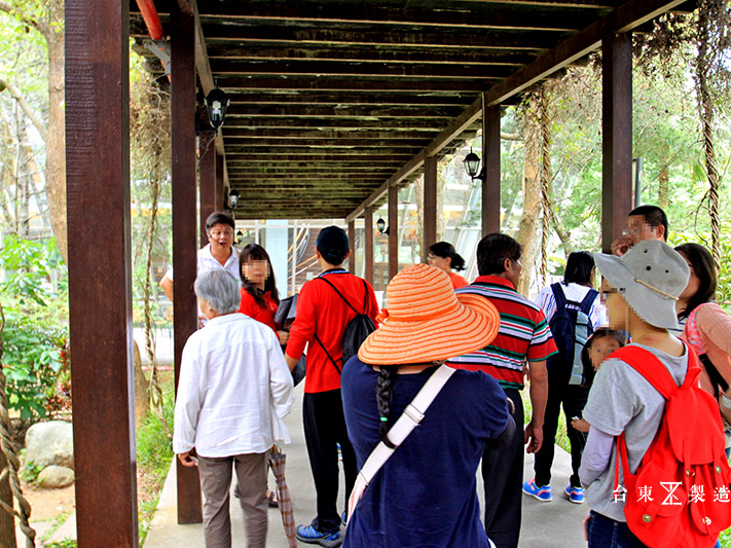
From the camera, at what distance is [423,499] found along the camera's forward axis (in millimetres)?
1545

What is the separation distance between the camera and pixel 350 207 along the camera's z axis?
1614 cm

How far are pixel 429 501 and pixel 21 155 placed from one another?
2292 cm

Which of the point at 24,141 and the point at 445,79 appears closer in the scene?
the point at 445,79

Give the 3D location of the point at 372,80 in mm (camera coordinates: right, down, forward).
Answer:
(77, -2072, 6457)

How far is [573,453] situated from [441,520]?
2.71 meters

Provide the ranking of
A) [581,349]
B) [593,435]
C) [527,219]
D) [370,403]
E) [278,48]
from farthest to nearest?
1. [527,219]
2. [278,48]
3. [581,349]
4. [593,435]
5. [370,403]

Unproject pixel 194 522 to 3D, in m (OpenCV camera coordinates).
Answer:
(-1.09, 1.59, 3.86)

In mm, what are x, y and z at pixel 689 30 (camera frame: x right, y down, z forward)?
(2526, -1901, 4688)

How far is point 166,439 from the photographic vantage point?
6506mm

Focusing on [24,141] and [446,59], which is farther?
[24,141]

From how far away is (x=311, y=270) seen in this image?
24.6 meters

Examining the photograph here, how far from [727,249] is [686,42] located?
3.32 metres

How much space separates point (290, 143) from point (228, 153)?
1.24 m

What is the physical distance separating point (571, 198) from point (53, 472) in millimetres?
13332

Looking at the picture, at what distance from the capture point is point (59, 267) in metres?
8.15

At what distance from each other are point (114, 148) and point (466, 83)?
5.29m

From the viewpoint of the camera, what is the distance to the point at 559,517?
3.85 meters

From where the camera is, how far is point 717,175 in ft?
14.6

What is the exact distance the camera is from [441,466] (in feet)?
5.06

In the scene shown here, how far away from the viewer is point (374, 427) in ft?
5.11

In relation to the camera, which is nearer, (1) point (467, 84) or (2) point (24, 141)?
(1) point (467, 84)

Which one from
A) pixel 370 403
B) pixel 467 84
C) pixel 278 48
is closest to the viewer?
pixel 370 403
